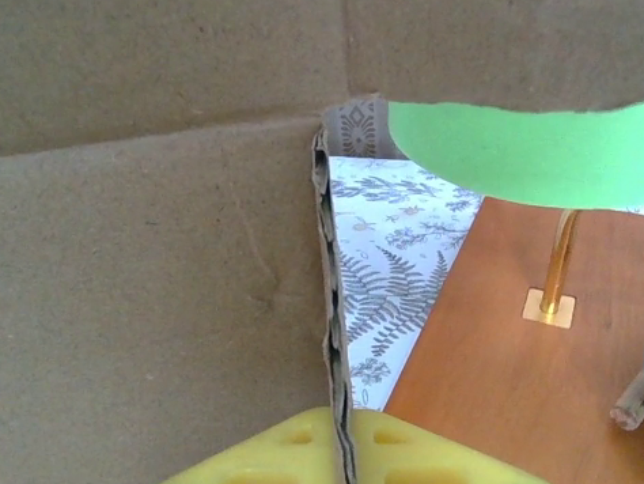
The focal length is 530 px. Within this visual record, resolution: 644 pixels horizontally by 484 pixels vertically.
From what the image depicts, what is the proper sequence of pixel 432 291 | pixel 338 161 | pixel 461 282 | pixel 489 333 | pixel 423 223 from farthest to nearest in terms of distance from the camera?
pixel 338 161, pixel 423 223, pixel 432 291, pixel 461 282, pixel 489 333

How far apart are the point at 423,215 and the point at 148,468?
316 millimetres

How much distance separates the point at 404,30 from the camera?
0.06m

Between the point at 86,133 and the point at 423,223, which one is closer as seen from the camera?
the point at 86,133

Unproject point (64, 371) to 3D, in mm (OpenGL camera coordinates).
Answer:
(-47, -24, -98)

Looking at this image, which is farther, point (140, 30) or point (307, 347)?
point (307, 347)

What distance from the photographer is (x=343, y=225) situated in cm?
40.0

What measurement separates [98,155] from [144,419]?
54 millimetres

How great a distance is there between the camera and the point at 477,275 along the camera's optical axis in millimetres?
315

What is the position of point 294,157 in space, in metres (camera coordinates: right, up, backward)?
(-0.004, 0.012, -0.077)

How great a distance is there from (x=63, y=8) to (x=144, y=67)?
0.01 meters

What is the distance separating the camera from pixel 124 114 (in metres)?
0.07

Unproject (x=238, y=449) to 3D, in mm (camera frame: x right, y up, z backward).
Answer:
(-12, -30, -77)

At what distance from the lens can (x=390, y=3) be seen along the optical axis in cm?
6.0

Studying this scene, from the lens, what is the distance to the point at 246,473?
7.2 cm

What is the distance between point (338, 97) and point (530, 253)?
286 millimetres

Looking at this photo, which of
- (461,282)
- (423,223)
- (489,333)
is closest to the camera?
(489,333)

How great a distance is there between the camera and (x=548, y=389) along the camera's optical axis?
0.25m

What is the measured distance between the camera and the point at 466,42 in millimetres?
60

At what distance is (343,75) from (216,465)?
0.06m

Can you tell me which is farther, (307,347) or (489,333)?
(489,333)

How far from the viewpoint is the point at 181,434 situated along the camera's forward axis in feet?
0.35
